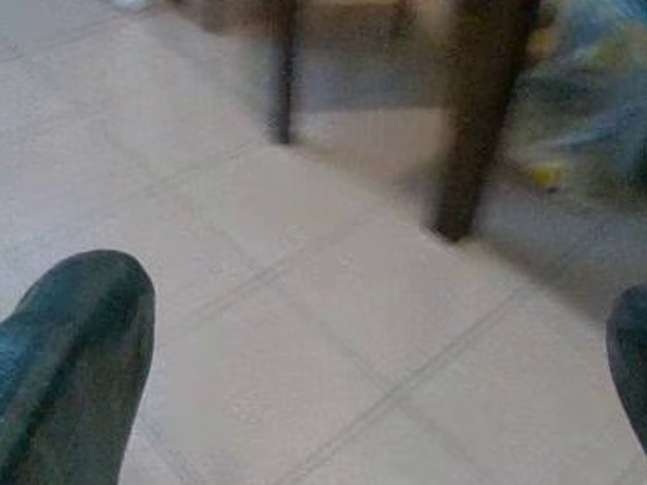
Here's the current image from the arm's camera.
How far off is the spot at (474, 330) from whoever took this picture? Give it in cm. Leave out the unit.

103.3

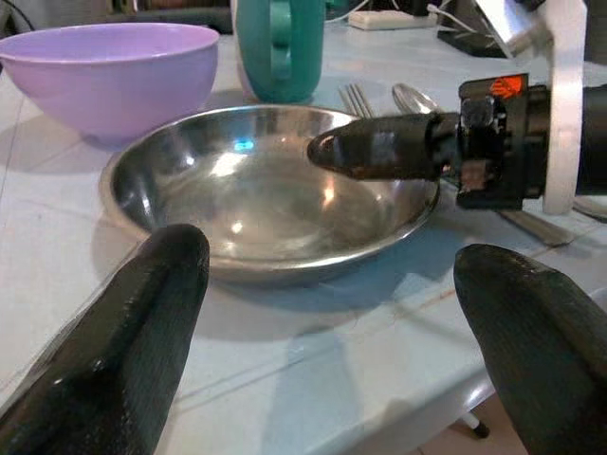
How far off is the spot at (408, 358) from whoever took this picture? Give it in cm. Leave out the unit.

13.8

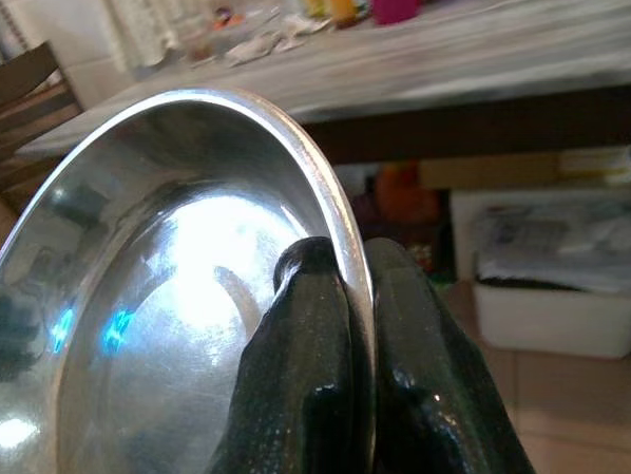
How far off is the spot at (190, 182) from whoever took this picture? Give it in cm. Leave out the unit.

15.5

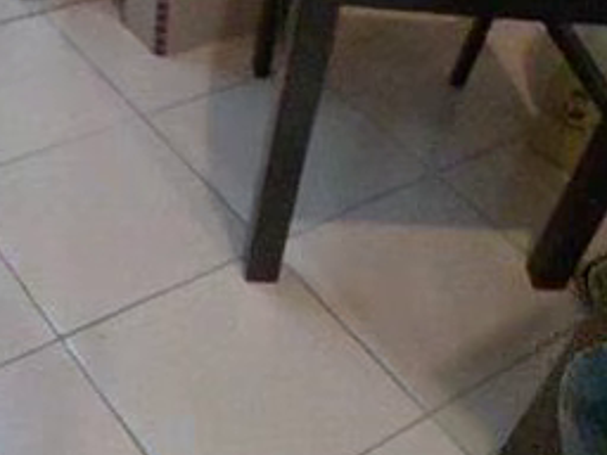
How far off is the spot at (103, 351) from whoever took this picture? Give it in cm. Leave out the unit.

96.2

